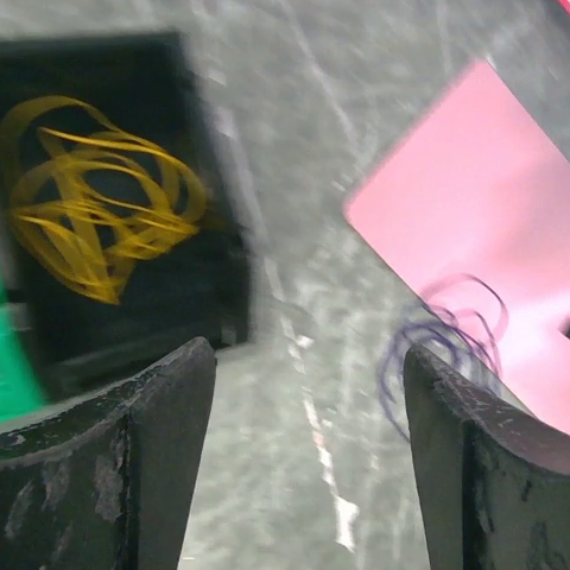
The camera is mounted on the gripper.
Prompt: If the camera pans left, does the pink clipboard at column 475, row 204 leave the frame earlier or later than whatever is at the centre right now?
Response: earlier

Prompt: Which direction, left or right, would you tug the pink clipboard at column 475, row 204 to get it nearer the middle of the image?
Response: left

